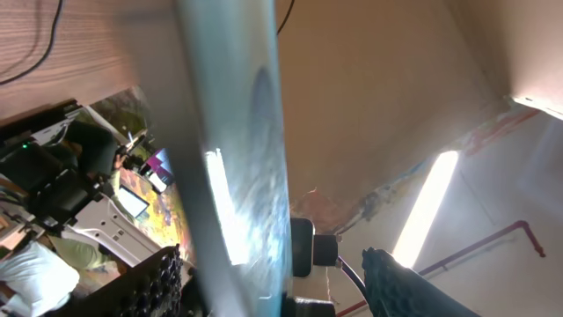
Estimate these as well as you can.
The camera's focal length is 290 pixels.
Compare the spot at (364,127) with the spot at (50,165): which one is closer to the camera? the spot at (50,165)
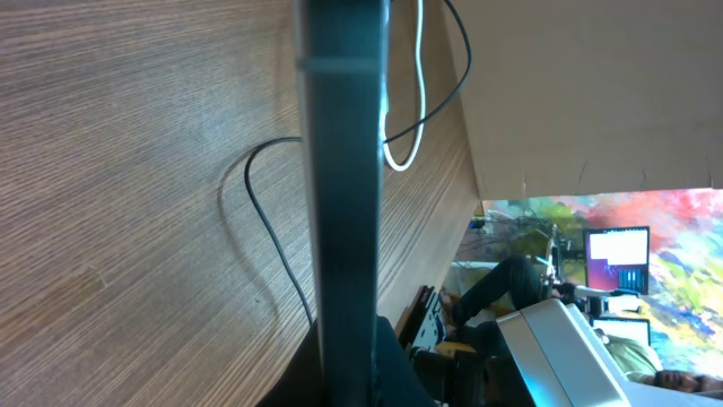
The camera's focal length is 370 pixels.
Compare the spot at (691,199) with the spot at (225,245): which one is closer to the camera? the spot at (225,245)
